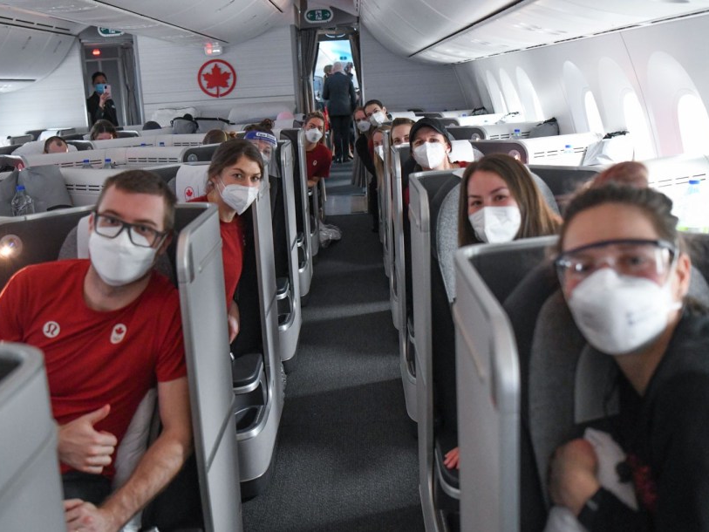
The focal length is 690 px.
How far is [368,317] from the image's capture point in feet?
19.4

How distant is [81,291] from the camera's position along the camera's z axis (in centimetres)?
214

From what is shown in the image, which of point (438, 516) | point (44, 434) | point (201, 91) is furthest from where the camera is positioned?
point (201, 91)

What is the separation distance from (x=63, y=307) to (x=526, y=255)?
1.39m

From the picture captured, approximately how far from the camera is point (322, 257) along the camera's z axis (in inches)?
317

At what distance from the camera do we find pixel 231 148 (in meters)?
3.44

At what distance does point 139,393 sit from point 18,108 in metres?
16.6

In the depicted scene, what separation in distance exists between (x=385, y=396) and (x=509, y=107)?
9.06 m

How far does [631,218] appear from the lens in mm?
1390

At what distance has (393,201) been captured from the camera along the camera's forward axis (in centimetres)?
463

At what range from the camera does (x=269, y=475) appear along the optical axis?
133 inches

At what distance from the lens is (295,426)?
4.00 m

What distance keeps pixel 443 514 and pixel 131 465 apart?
1.12 m

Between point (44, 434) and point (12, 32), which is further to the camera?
point (12, 32)

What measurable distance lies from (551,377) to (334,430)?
265cm

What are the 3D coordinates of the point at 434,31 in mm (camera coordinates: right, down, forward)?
(963, -2820, 8407)

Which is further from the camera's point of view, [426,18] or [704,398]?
[426,18]

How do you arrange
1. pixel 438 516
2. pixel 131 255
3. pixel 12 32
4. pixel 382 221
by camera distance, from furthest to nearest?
pixel 12 32 → pixel 382 221 → pixel 438 516 → pixel 131 255

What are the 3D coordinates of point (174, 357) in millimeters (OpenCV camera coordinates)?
(-548, 278, 2094)

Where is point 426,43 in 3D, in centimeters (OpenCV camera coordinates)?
(106, -326, 1022)

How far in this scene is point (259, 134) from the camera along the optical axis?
5.01m

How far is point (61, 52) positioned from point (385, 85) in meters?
7.61

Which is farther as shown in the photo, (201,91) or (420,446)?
(201,91)
